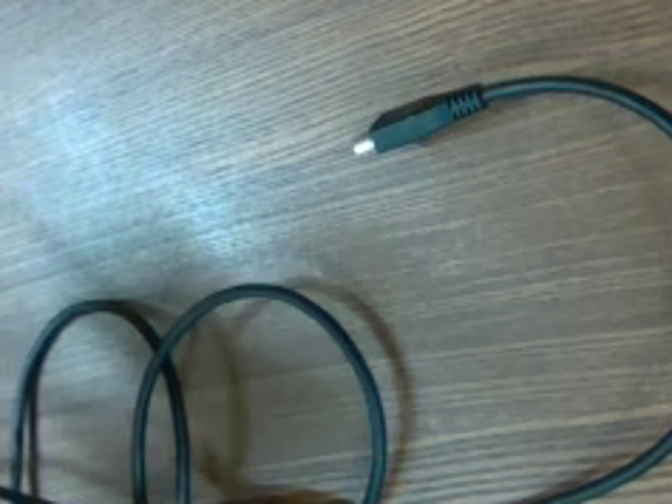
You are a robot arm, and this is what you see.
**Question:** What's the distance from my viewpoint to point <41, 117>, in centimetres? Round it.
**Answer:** 42

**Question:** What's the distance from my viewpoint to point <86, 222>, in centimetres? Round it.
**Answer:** 42

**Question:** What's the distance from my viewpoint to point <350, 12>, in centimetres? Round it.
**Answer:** 35

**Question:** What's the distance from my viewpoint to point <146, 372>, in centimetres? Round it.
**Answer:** 41

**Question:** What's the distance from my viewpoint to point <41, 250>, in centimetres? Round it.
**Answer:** 43

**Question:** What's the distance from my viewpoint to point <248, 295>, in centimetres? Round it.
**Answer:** 38

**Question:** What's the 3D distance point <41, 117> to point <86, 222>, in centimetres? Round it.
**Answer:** 5

